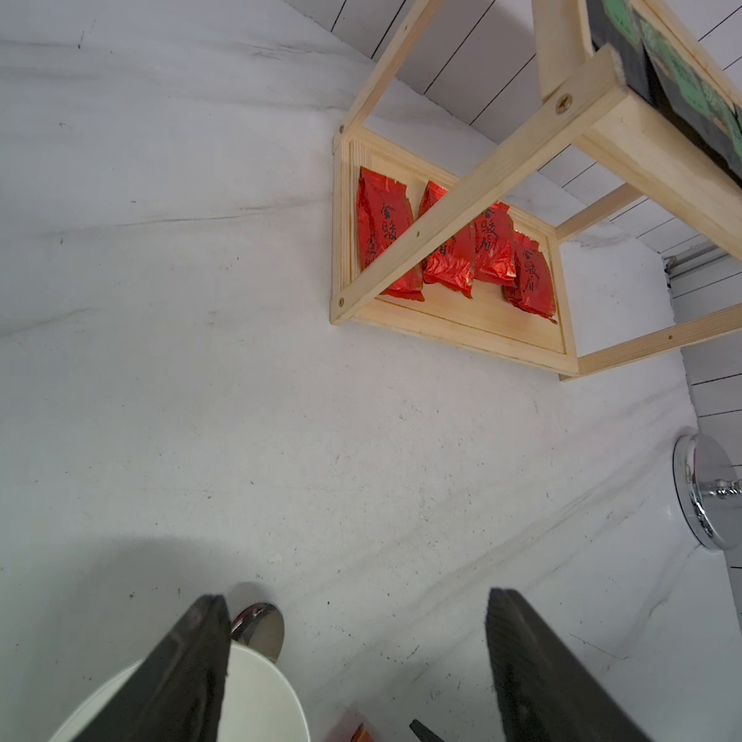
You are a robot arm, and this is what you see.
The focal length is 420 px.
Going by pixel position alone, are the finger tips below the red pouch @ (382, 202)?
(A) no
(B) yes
B

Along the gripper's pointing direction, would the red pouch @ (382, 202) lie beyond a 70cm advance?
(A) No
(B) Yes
A

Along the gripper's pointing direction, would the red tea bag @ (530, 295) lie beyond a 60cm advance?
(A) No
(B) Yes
A

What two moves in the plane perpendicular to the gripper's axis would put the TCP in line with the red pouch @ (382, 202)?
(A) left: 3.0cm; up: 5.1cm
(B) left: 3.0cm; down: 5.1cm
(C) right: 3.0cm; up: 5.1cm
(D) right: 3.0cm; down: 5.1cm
C

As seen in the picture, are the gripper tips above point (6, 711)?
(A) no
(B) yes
B

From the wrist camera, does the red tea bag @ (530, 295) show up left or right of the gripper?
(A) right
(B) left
A

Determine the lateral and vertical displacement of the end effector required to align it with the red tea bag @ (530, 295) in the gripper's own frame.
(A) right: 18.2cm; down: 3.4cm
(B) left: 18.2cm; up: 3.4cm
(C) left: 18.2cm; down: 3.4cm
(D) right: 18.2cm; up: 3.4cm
A

